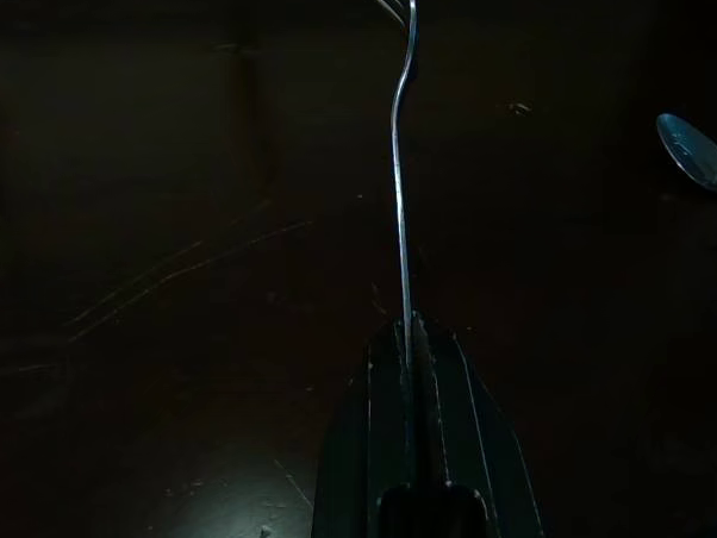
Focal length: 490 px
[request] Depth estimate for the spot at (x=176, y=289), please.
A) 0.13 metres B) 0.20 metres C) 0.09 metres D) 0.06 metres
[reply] B)
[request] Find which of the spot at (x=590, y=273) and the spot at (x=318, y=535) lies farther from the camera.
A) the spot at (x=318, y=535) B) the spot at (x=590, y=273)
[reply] B)
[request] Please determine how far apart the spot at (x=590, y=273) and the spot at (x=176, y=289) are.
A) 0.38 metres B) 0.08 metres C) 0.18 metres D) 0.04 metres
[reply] C)
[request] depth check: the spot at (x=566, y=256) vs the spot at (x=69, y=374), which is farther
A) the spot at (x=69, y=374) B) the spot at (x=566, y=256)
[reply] B)
